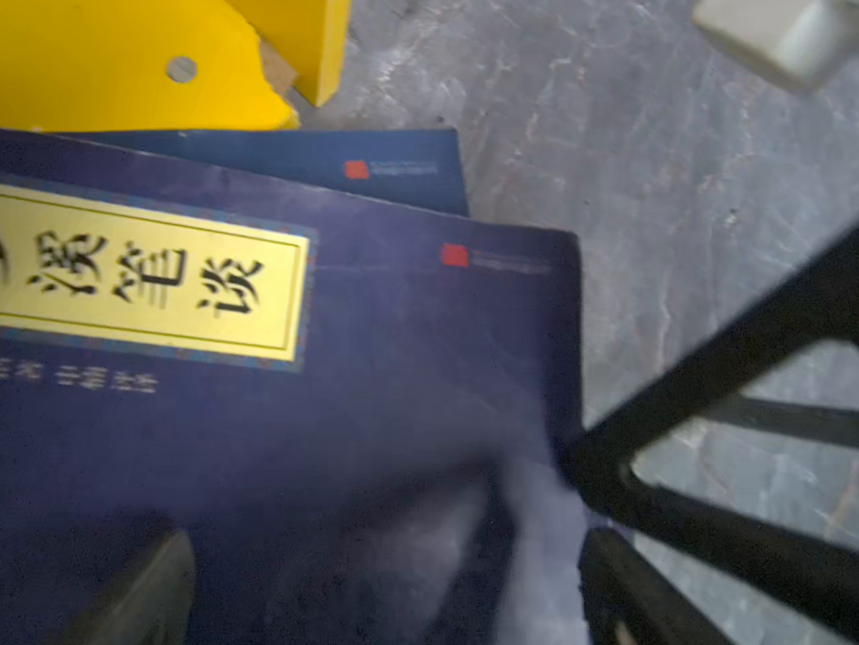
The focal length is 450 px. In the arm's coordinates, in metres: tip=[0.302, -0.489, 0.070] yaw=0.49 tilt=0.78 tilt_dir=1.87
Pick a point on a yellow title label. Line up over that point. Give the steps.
Yellow title label: at (86, 267)
Where the gripper would land: (358, 544)
Error right in the image ≈ -0.069 m
Error up in the image ≈ 0.063 m
Image right, in the arm's axes = (cos(yaw), sin(yaw)) = (cos(0.49), sin(0.49)) = (0.882, 0.471)
Image up, in the arm's axes = (-sin(yaw), cos(yaw)) = (-0.471, 0.882)
Move = error right × image right + error up × image up = -0.069 × (0.882, 0.471) + 0.063 × (-0.471, 0.882) = (-0.091, 0.023) m
Goal = tip + move = (0.302, -0.489) + (-0.091, 0.023) = (0.211, -0.466) m
Length of the move = √((-0.091)² + 0.023²) = 0.094 m
Lined up to begin with (within 0.02 m)? 0.094 ≥ 0.02, so no
